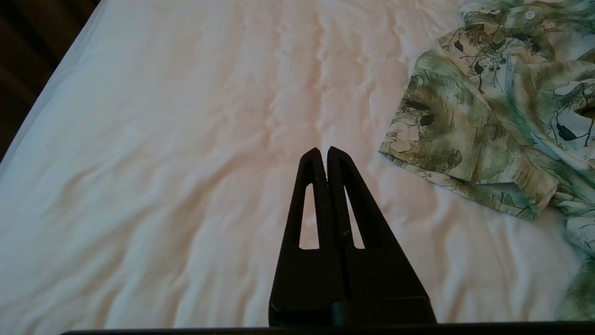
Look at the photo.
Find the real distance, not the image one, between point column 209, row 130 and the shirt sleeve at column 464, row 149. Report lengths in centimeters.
30.5 cm.
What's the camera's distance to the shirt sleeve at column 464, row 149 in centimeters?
34.6 cm.
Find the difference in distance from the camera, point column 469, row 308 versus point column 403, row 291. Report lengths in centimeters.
19.3 cm.
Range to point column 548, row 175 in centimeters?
31.3 cm.
